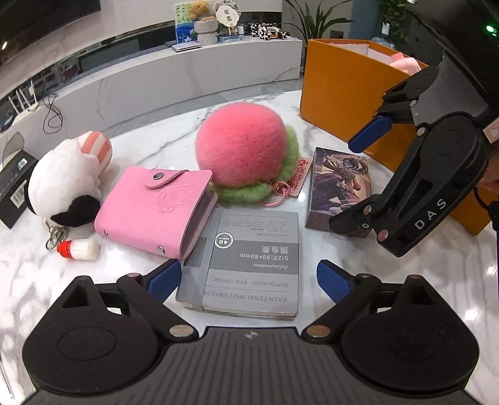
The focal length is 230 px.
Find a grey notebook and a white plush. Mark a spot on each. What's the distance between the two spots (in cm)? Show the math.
Grey notebook: pixel (246, 259), depth ≈ 16.5 cm
White plush: pixel (65, 178), depth ≈ 16.5 cm
Difference in the image plane ≈ 18.2 cm
Depth difference = 16.5 - 16.5 = 0.0 cm
Straight-line distance = sqrt(difference in the image plane^2 + depth difference^2) = sqrt(18.2^2 + 0.0^2) = 18.2 cm
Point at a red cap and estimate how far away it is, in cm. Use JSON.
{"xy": [64, 249], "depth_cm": 16.3}
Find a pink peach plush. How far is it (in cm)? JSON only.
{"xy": [243, 150], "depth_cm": 17.5}
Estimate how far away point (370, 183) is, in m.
0.197
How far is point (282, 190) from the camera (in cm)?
21.8
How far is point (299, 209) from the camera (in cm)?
21.2
